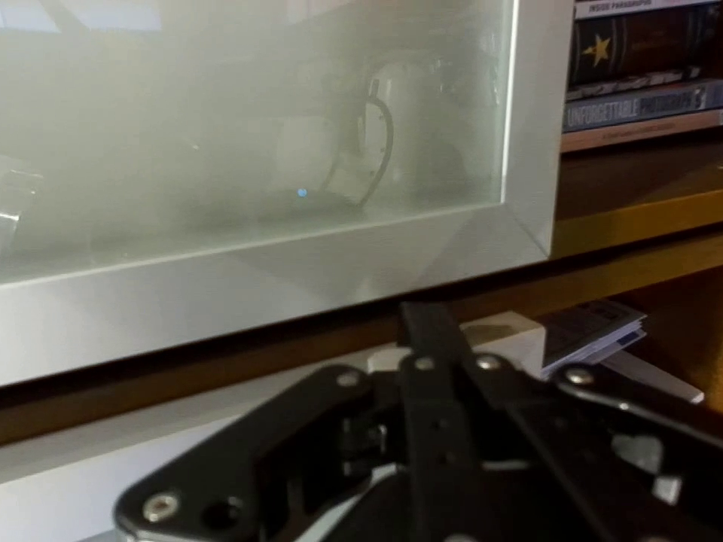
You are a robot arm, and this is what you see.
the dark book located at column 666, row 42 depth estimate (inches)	17.3
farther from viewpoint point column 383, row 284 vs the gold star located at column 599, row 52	gold star located at column 599, row 52
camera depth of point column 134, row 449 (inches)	5.5
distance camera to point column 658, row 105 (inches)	16.6
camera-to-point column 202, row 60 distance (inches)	5.5
